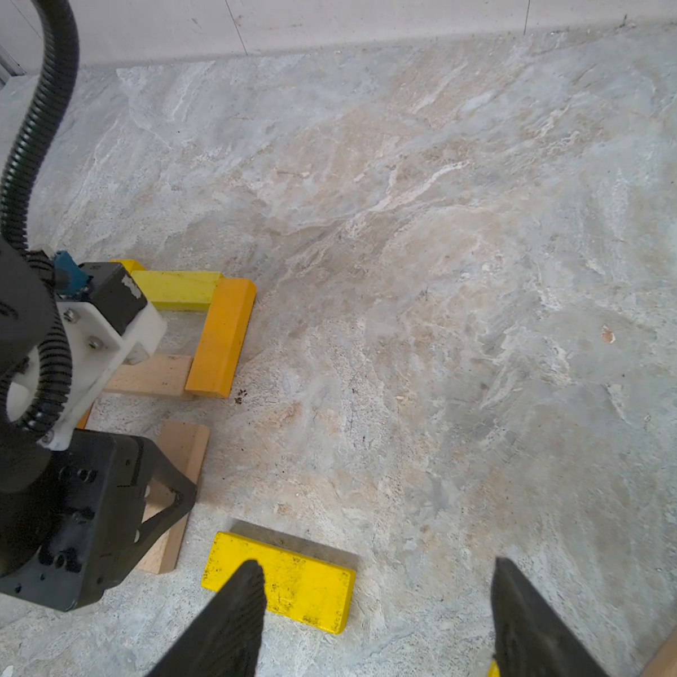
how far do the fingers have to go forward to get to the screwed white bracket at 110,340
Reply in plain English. Counting only the direction the gripper points, the screwed white bracket at 110,340 is ahead of the jaw tips by 11.3cm.
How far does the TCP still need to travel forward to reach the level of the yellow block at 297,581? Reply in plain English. To be level with the yellow block at 297,581, the gripper must still advance 8.4cm.
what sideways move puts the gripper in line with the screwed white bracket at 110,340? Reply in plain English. Measured sideways from the fingers, the position of the screwed white bracket at 110,340 is 13.4cm left.
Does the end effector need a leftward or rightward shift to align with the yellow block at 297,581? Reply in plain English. With respect to the fingers, the yellow block at 297,581 is located on the left.
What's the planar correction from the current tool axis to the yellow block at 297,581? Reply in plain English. To center the yellow block at 297,581 on the tool axis, the gripper moves 4.5cm left and 12.2cm down.
